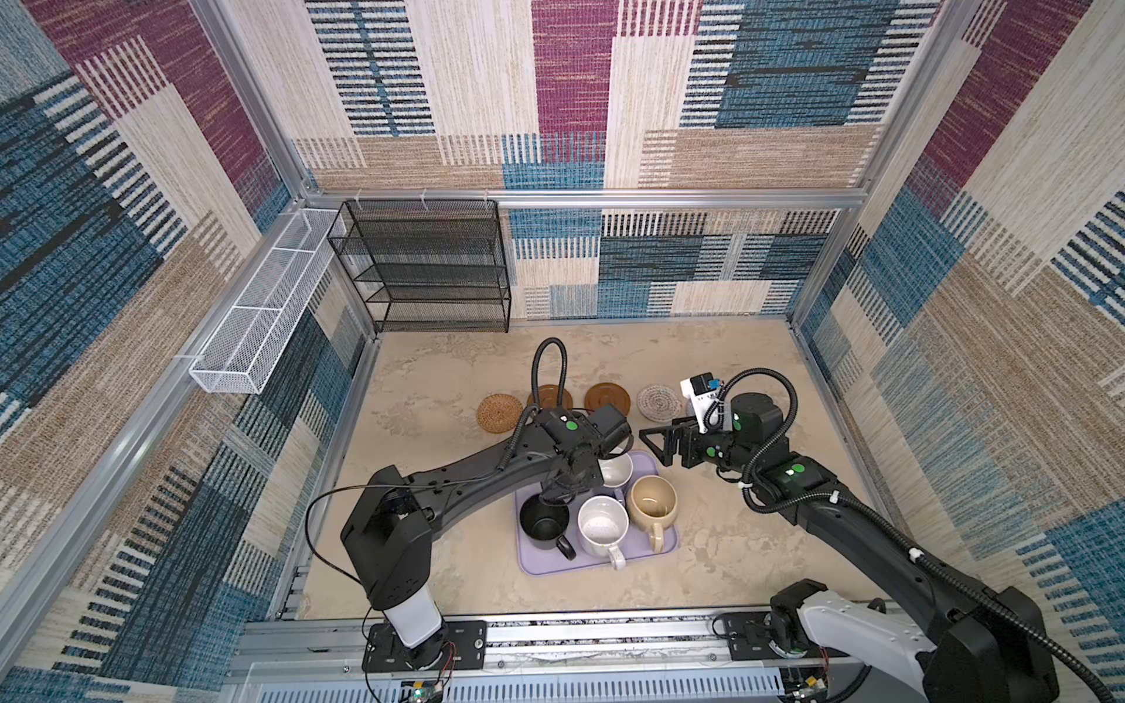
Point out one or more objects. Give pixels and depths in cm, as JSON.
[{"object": "beige mug", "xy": [652, 500], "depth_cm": 89.3}, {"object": "black wire mesh shelf", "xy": [413, 262], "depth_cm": 111.1}, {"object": "white mug", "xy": [603, 521], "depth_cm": 86.6}, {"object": "white wire mesh basket", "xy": [251, 337], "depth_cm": 73.8}]
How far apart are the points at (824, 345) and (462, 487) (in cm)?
104.0
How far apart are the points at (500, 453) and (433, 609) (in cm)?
28.2
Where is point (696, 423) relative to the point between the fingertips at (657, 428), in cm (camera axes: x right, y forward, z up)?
4.5, -9.0, 2.0
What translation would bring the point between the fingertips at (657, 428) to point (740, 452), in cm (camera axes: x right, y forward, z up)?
9.5, -14.1, -1.5
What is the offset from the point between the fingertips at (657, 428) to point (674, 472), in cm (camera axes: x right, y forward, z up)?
6.6, 14.3, -11.4
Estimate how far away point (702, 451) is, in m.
0.70
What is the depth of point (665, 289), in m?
1.20
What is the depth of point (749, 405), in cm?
62.9
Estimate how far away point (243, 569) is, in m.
0.78
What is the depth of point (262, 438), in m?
0.83
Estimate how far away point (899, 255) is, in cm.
87.5
